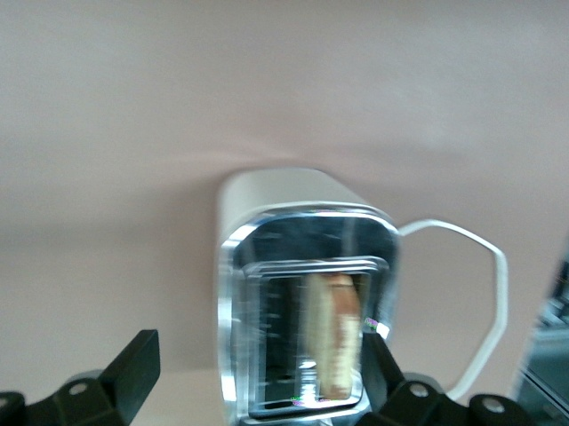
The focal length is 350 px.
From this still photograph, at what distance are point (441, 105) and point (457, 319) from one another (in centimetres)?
35.5

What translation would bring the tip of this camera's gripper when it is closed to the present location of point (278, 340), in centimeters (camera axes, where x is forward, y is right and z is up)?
(14.6, 0.4, -5.4)

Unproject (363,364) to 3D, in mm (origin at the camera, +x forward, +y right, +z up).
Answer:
(145, 32, -63)

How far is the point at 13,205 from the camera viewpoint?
15.08 inches

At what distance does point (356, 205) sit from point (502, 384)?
2.013 feet

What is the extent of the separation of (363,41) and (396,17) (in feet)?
0.157

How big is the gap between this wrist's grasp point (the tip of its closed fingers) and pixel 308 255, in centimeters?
11.6

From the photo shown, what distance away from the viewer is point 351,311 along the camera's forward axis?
0.273 meters

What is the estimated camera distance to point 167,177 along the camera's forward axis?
16.04 inches

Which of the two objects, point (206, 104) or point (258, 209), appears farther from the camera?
point (206, 104)

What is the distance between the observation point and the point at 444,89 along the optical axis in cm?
44.2

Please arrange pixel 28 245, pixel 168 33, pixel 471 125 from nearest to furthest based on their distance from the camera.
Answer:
pixel 168 33 < pixel 28 245 < pixel 471 125

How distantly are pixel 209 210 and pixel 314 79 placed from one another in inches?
8.02

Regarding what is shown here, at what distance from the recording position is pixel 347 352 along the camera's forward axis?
0.921 ft

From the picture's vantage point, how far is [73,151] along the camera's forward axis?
0.378 metres

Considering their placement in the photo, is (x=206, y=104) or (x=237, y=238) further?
(x=206, y=104)

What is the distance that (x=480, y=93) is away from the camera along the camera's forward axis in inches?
17.86

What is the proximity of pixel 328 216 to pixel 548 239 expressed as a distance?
1.617 ft

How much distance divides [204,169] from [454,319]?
47.2 centimetres

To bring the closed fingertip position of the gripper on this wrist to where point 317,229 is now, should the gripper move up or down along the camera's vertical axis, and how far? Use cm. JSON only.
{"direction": "up", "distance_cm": 4.8}

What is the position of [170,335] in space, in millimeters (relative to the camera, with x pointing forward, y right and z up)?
(475, -162, -168)

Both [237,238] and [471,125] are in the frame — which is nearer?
[237,238]

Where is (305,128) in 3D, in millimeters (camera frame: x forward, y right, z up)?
(422, 23, 106)

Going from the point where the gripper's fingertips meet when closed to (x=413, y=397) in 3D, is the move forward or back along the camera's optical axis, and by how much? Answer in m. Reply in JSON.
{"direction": "back", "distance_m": 0.063}

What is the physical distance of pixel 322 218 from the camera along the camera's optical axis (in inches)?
10.49

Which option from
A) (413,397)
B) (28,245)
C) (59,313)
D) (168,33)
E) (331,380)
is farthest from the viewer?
(59,313)

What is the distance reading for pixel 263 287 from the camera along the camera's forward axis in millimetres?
279
